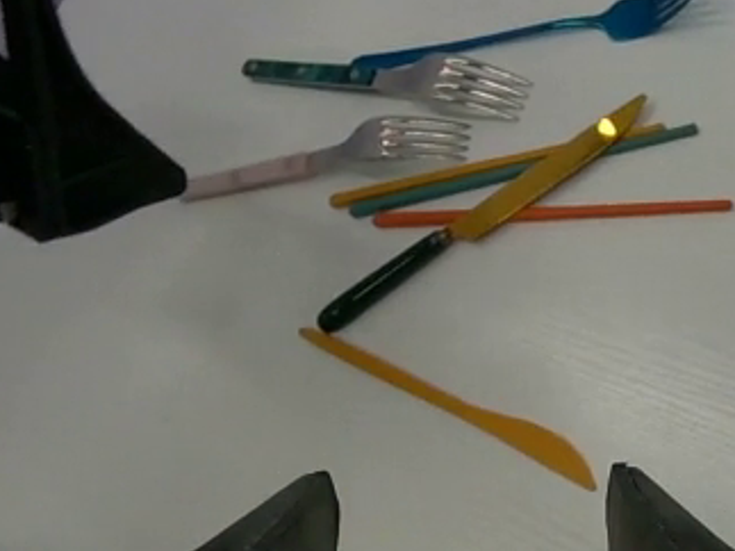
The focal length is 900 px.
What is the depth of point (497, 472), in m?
0.394
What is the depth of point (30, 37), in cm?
32.7
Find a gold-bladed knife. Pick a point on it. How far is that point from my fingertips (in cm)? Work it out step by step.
Where the fingertips would meet: pixel (471, 488), depth: about 14.9 cm
Gold-bladed knife: pixel (501, 206), depth: about 42.4 cm
Forward = object depth - fingertip depth = 42.4 - 14.9 = 27.5 cm
Right of the fingertips: about 0.5 cm
Down from the fingertips: about -9.7 cm
Total distance = sqrt(forward^2 + right^2 + down^2) = sqrt(27.5^2 + 0.5^2 + (-9.7)^2) = 29.2 cm
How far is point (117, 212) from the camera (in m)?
0.400
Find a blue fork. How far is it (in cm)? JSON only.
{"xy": [642, 12], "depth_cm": 41.7}
